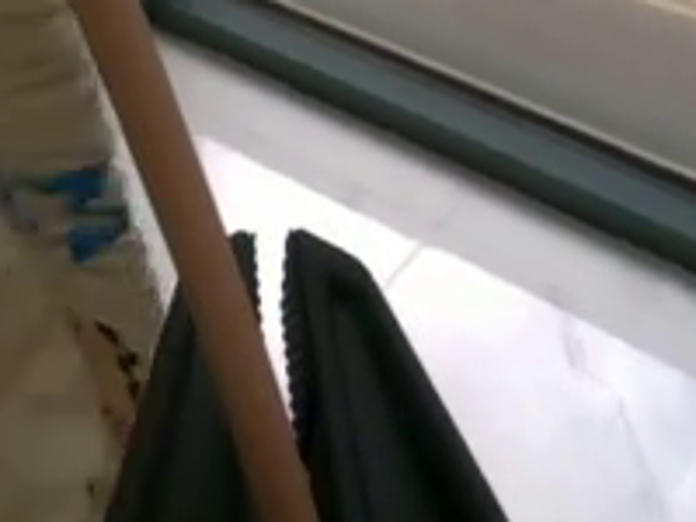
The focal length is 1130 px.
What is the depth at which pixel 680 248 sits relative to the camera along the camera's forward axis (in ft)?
4.56

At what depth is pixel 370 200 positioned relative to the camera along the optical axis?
4.778 ft

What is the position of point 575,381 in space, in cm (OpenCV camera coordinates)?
(25.0, 13.5, 130.3)

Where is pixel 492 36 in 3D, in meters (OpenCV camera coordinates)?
(0.184, -0.292, 1.526)

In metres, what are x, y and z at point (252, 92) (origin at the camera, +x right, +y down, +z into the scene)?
(-0.135, -0.234, 1.575)

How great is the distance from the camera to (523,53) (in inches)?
59.55

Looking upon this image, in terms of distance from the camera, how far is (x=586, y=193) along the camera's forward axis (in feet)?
4.67

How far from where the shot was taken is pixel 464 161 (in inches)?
58.75

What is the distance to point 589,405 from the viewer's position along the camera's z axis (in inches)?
50.57

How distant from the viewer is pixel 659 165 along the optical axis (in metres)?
1.45

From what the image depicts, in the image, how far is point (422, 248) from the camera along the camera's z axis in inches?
55.52

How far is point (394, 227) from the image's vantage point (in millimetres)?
1433
